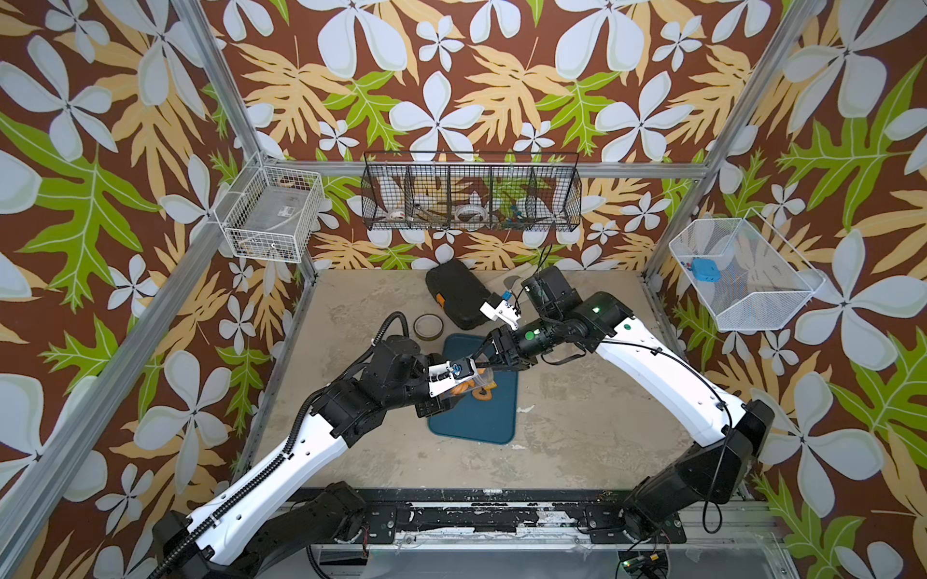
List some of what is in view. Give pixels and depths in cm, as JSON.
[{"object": "blue object in basket", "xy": [702, 269], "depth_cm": 87.7}, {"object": "black base rail", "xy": [382, 516], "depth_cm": 76.4}]
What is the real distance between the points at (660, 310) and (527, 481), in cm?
75.8
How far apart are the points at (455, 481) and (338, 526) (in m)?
0.280
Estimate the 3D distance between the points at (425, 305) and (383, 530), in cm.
62.1
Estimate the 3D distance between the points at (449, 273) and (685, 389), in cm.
81.4
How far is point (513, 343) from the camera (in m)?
0.600
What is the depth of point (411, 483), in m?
0.814
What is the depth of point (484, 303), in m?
0.685
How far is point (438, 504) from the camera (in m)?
0.789
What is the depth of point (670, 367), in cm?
47.1
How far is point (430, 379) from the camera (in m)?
0.593
